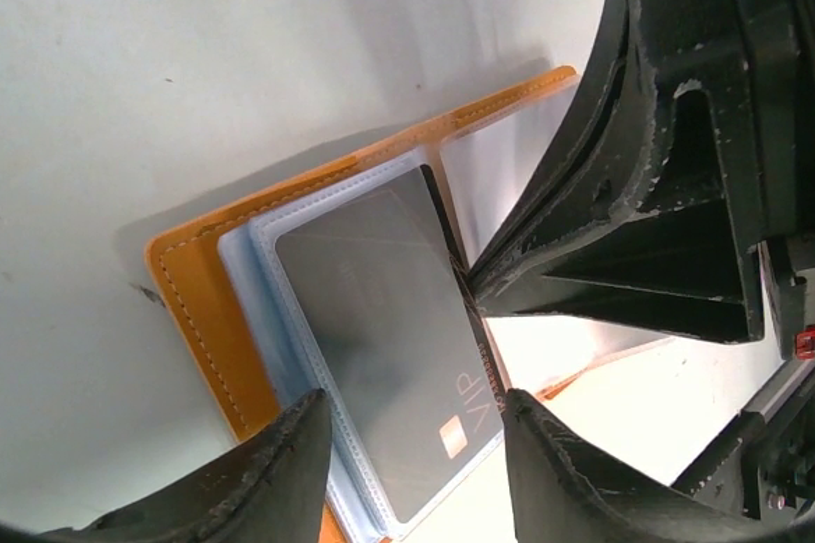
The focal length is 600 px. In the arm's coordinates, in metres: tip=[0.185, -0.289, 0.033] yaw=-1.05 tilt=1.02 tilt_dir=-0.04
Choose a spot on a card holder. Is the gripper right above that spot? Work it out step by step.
Card holder: at (196, 289)
Where the gripper would land: (377, 393)
Offset right in the image ≈ -0.046 m
Offset up in the image ≈ 0.029 m
Image right, in the arm's axes = (cos(yaw), sin(yaw)) = (cos(-1.05), sin(-1.05)) = (0.498, -0.867)
Image up, in the arm's axes = (-sin(yaw), cos(yaw)) = (0.867, 0.498)
Move = offset right × image right + offset up × image up = -0.046 × (0.498, -0.867) + 0.029 × (0.867, 0.498) = (0.002, 0.054) m
Goal = tip + move = (0.185, -0.289) + (0.002, 0.054) = (0.187, -0.235) m
Length of the move = √(0.002² + 0.054²) = 0.054 m
Lined up (within 0.02 m)? 0.054 ≥ 0.02, so no
